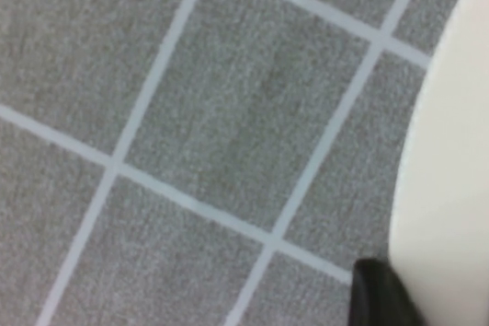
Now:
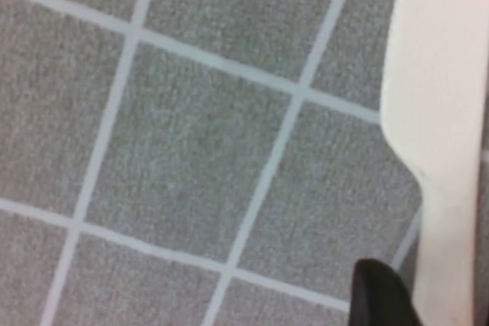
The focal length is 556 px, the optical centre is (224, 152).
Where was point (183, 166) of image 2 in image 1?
[146, 302]
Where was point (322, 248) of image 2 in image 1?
out of view
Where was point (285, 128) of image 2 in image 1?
[254, 277]
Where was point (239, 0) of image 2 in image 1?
[218, 148]
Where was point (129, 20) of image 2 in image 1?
[110, 154]
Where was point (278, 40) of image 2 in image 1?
[255, 189]
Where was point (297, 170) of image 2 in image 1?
[263, 323]
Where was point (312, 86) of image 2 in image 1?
[285, 238]
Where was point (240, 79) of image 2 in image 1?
[213, 223]
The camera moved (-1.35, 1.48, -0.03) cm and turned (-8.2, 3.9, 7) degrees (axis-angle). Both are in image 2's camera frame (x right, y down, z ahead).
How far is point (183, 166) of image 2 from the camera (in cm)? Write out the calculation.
Same point in image 1: (146, 302)
Lens distortion: small
With the camera's turn undone = (146, 302) rotated by (8.2, -3.9, -7) degrees = (124, 231)
Disparity in y = 231 - 166 = 65 px
Pixels from centre = 231 - 152 = 79 px
Depth = (focal length · move down - pixels from centre · move ahead) / disparity = (556 · 1.48 - 79 · (-0.03)) / 65 = (822.88 - (-2.37)) / 65 = 825.25 / 65 = 12.7 cm
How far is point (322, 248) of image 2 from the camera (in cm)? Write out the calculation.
Same point in image 1: out of view, so can't triangulate
Depth ≈ 13.7 cm
